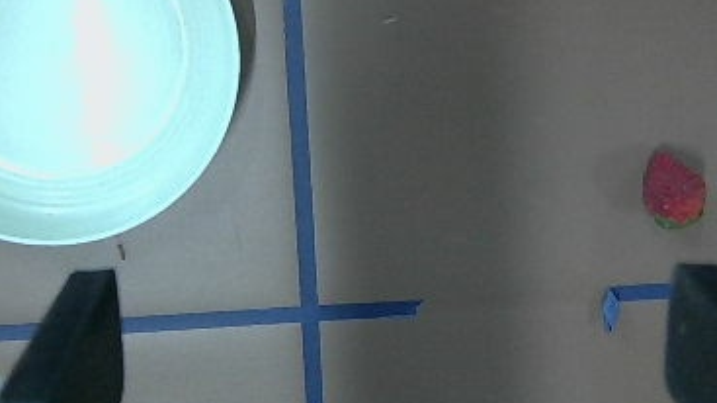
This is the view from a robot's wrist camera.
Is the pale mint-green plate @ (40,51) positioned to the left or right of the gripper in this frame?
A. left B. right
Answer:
A
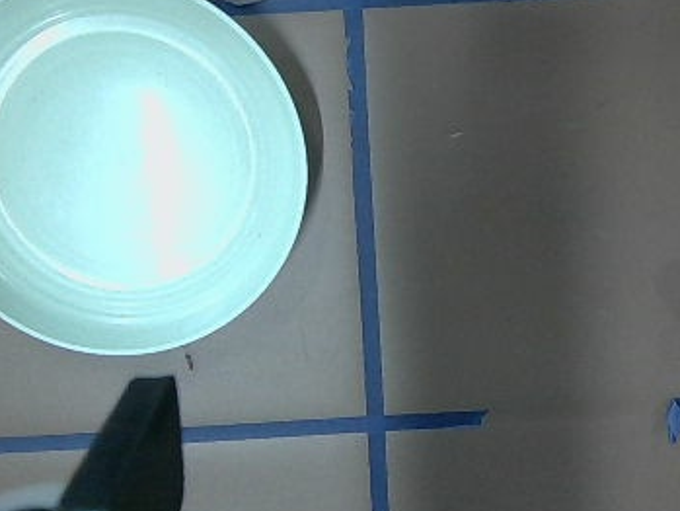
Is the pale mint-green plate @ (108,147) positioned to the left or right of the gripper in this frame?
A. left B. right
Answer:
A
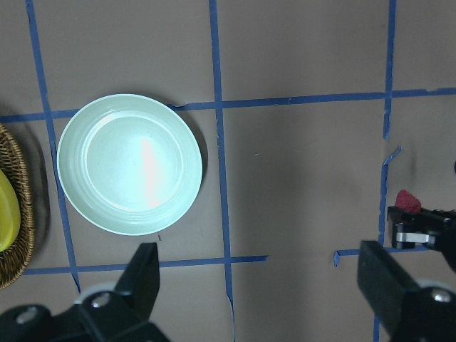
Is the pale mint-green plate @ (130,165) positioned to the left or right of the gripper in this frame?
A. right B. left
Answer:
B
